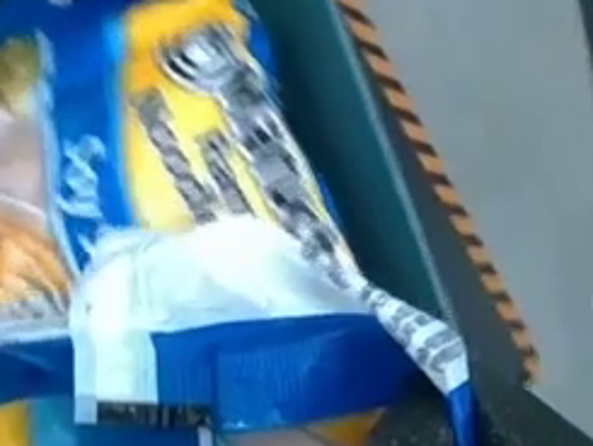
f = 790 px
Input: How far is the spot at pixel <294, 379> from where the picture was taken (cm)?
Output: Maybe 10.8 centimeters.
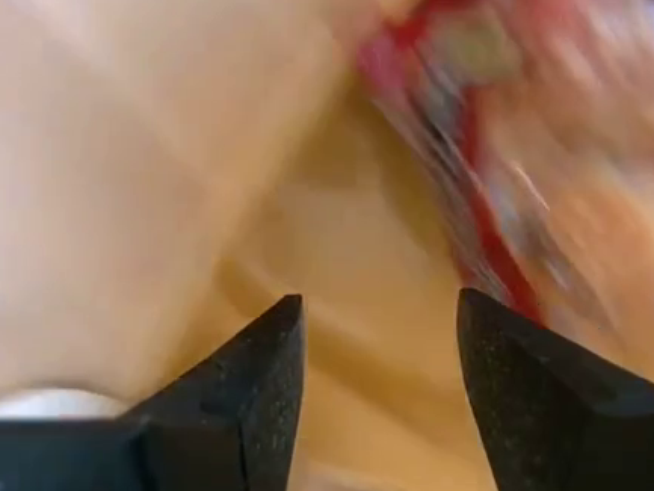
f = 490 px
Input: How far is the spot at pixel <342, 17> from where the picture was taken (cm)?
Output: Maybe 11.9 centimeters.
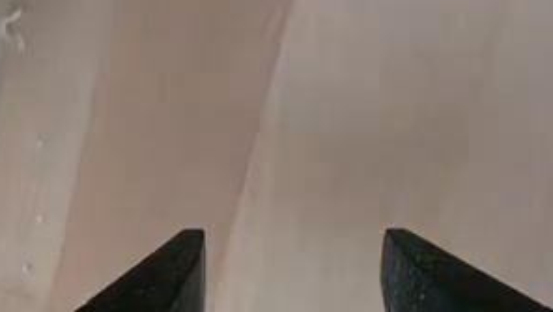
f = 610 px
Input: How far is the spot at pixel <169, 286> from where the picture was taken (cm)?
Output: Maybe 8.0 centimeters.
